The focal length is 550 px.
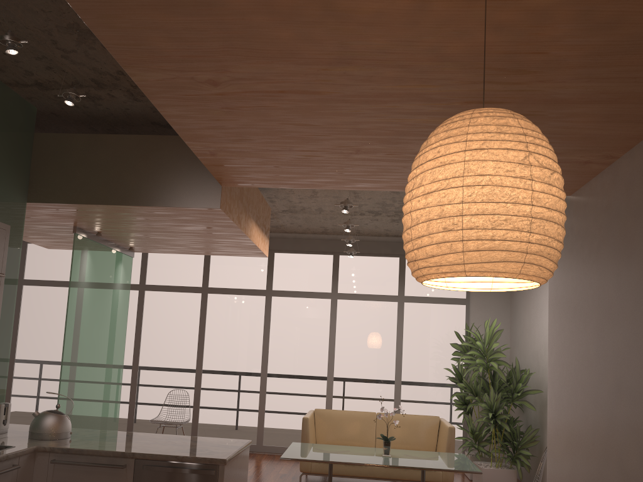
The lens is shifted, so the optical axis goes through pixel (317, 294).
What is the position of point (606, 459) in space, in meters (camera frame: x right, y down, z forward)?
(1.70, 0.97, 3.26)

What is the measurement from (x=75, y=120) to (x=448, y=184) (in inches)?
168

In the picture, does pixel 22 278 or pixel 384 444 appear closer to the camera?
pixel 384 444

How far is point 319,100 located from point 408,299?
597 cm

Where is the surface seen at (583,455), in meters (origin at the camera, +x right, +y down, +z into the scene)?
(1.72, 1.04, 3.59)

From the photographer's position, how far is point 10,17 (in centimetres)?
321

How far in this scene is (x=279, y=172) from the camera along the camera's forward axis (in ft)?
12.6

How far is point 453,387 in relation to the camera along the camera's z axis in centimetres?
825

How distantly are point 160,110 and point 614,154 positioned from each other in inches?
101

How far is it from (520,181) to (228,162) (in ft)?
8.95

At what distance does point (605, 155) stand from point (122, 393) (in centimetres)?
756

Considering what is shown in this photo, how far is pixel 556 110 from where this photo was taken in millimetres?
2688

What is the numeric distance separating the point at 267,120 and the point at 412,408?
6130 mm

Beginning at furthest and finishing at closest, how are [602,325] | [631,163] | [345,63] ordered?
[602,325] > [631,163] > [345,63]

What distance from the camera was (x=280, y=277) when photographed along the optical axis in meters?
8.64

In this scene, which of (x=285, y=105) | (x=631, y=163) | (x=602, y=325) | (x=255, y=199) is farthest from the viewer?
(x=255, y=199)

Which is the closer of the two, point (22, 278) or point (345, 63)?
point (345, 63)

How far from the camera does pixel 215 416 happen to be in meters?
8.49

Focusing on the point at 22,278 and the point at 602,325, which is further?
the point at 22,278

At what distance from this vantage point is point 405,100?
8.75 ft

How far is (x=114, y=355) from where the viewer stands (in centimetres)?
612

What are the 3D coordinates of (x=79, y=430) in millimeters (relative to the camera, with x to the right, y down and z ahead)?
(-1751, 1001, 4075)

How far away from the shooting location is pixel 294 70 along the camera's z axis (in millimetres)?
2443
